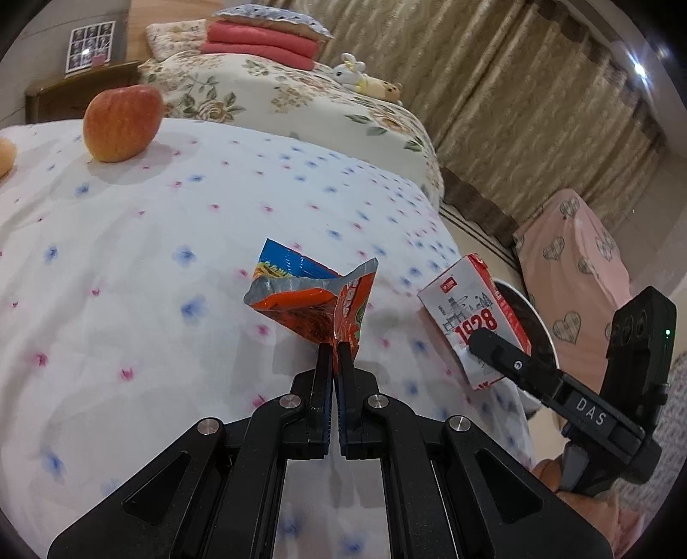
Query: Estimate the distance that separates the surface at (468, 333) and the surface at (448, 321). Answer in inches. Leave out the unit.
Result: 0.7
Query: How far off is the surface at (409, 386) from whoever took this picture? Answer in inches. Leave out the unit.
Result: 6.1
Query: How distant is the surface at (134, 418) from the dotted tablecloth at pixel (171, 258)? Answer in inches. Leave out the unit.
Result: 4.0
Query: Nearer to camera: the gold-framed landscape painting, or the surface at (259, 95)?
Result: not found
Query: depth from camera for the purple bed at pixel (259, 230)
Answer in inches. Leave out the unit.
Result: not in frame
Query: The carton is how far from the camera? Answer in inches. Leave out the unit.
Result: 6.4
